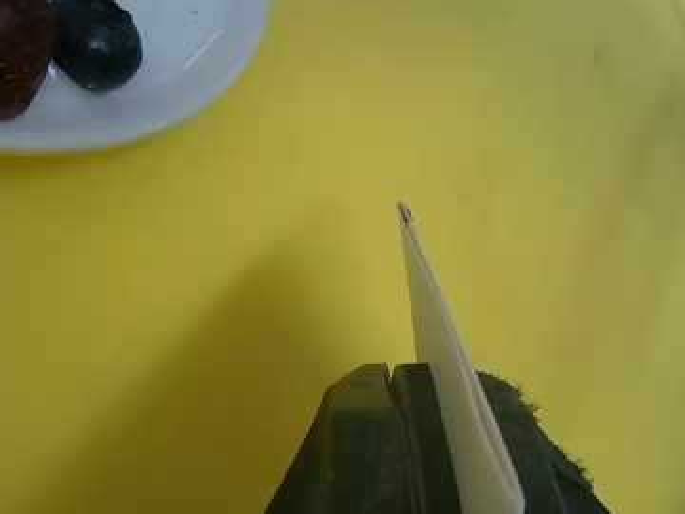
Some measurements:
### how far away is the spot at (170, 301) from the camera in this shot
I need it in m. Number only.
0.109

### Given the spot at (672, 294) and the spot at (8, 208), return the one farther from the camera.
spot at (672, 294)

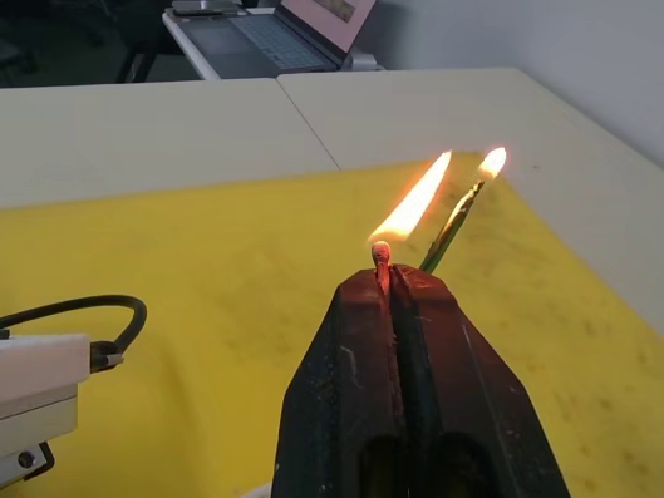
### how far away is the spot at (394, 389) from the camera in this shot
I need it in m. Number only.
0.064

### Given the spot at (631, 423) and the spot at (60, 429), return the one farther from the camera.
spot at (631, 423)

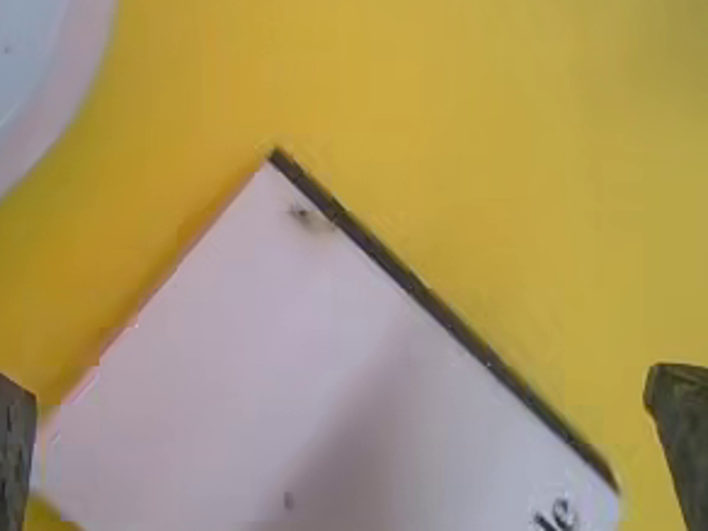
### how far away is the spot at (93, 510) from the camera in this shot
I need it in m. Number only.
0.108

### Given the spot at (71, 524) and the spot at (258, 253), return the one farther from the camera.
spot at (258, 253)

